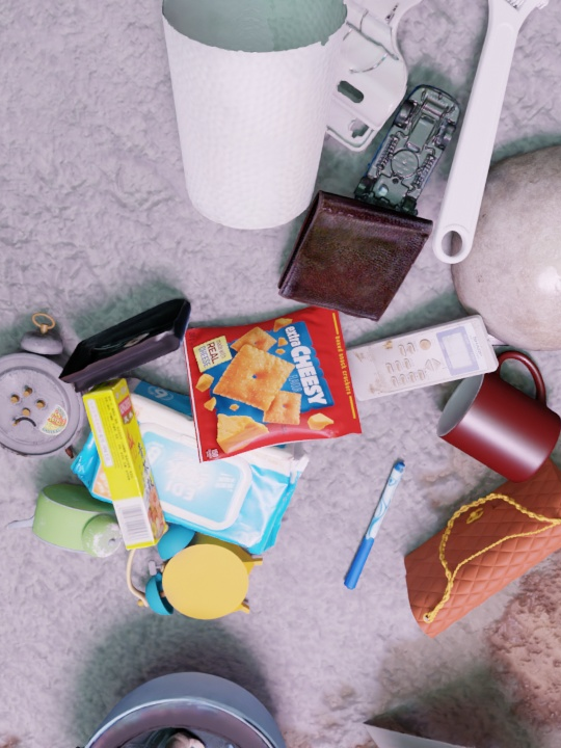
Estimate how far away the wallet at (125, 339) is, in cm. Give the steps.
Edge pixels: (59, 377), (190, 315)
Physical size across the line of sight ≈ 12.9 cm
Size in pixels = √((190 − 59)² + (377 − 315)²) = 145 px
Focal length ≈ 950 px
Distance = focal length × physical size / size in pixels = 950 × 12.9 / 145 = 84.5 cm
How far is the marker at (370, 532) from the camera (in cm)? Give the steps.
Edge pixels: (401, 459), (347, 588)
Physical size across the line of sight ≈ 13.6 cm
Size in pixels = √((401 − 347)² + (588 − 459)²) = 140 px
Distance = focal length × physical size / size in pixels = 950 × 13.6 / 140 = 92.3 cm
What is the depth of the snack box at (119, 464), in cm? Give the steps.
Edge pixels: (102, 384), (147, 547)
Physical size across the line of sight ≈ 15.0 cm
Size in pixels = √((147 − 102)² + (547 − 384)²) = 169 px
Distance = focal length × physical size / size in pixels = 950 × 15.0 / 169 = 84.3 cm
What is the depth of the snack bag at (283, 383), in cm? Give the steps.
Edge pixels: (190, 396), (349, 368)
Physical size across the line of sight ≈ 14.3 cm
Size in pixels = √((349 − 190)² + (396 − 368)²) = 161 px
Distance = focal length × physical size / size in pixels = 950 × 14.3 / 161 = 84.4 cm
